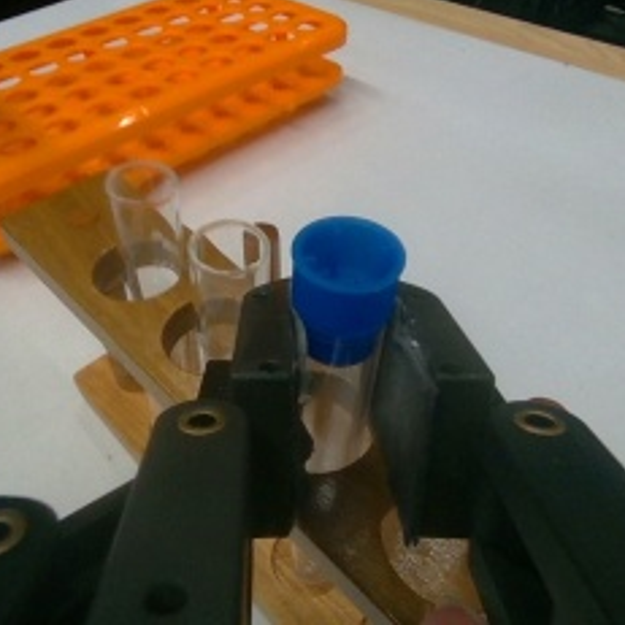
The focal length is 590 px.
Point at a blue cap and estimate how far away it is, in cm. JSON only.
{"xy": [347, 252], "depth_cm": 7.6}
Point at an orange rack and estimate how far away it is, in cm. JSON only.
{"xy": [158, 82], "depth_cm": 29.6}
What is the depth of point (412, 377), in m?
0.079
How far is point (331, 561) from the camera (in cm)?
8.1
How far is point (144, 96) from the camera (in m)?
0.298
